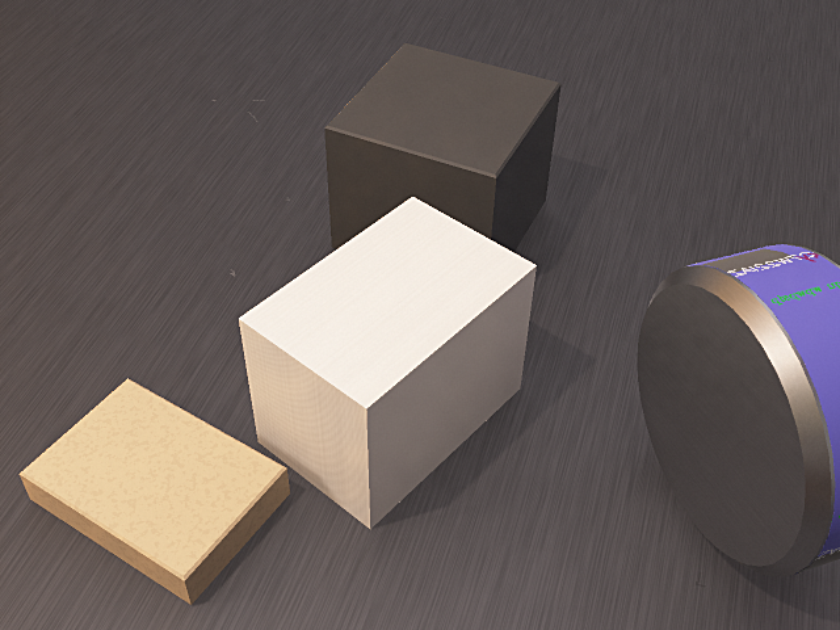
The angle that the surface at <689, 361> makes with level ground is 90 degrees.
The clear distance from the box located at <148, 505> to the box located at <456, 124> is 9.7cm.
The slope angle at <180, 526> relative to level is 0 degrees.
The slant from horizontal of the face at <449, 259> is 0 degrees.
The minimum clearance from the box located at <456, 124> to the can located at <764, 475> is 6.5cm.
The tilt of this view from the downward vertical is 45 degrees.
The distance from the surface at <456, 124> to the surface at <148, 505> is 16.1cm.
